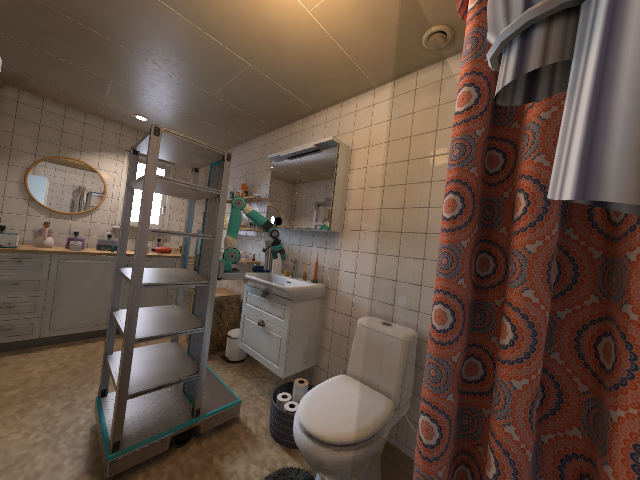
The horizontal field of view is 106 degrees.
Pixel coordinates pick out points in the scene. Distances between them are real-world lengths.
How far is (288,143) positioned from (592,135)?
2.381m

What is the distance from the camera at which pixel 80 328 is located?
2.303 meters

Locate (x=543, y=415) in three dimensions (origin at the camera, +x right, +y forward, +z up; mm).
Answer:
(420, 450, -330)

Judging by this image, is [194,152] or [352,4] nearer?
[352,4]

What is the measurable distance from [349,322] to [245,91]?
194.1cm

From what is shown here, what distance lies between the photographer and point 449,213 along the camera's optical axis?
50.8 cm

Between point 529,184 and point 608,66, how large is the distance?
31.5 centimetres

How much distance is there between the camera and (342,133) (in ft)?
6.138

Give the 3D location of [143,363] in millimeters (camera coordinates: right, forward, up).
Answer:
(-1019, 1383, -713)

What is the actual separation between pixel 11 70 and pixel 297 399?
341.1 centimetres

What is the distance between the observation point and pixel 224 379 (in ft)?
6.481

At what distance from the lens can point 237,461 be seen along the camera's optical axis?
1.265m

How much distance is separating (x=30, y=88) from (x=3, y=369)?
242.6cm

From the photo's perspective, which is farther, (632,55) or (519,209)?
(519,209)

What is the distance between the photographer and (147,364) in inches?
54.24

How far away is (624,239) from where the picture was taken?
1.197 feet

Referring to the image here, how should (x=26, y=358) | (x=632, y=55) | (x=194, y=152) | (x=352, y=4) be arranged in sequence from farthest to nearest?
(x=26, y=358), (x=194, y=152), (x=352, y=4), (x=632, y=55)

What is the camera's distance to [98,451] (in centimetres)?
123.6

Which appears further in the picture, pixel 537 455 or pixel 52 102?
pixel 52 102

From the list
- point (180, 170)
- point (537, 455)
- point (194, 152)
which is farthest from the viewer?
point (180, 170)

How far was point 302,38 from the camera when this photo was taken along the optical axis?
4.453 ft

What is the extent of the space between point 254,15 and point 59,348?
3093mm

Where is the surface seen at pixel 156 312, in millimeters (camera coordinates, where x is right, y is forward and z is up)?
(-1024, 1501, -454)
